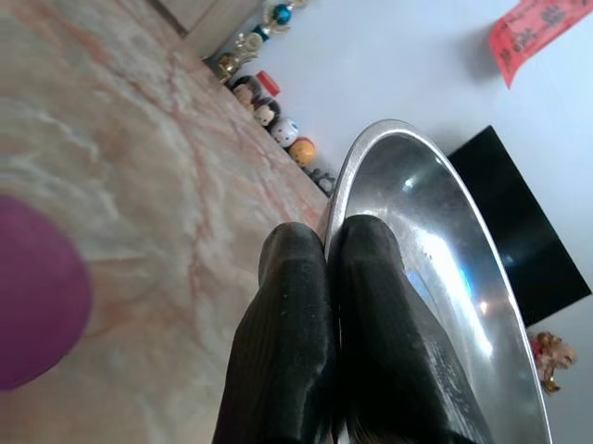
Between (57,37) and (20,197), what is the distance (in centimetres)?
24.9

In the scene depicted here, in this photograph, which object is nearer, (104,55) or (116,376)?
(116,376)

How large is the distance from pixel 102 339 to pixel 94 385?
0.028 m

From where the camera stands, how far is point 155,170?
386 mm

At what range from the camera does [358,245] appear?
0.088 meters

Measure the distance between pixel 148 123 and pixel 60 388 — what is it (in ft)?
1.061

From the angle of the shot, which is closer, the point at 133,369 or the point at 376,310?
the point at 376,310

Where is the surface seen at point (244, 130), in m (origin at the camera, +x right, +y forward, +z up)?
(-0.107, 0.712, 0.174)

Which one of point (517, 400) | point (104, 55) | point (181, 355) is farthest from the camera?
point (104, 55)

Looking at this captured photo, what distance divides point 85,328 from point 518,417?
9.76 inches

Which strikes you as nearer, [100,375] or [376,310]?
[376,310]

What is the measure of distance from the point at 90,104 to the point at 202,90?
31.9 centimetres

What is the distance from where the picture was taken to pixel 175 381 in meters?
0.247

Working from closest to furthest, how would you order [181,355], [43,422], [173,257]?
[43,422] → [181,355] → [173,257]

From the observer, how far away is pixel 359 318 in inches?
2.62

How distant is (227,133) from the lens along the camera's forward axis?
629 mm

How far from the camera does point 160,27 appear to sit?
70.0 cm

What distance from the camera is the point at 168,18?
83.6 cm

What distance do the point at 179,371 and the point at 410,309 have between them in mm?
233

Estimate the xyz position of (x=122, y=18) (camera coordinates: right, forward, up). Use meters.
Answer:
(-0.275, 0.574, 0.315)

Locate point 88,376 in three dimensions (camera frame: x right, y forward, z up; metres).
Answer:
(-0.117, 0.206, -0.085)

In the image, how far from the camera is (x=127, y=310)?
0.829ft

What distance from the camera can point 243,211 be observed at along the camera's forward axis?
0.493 metres
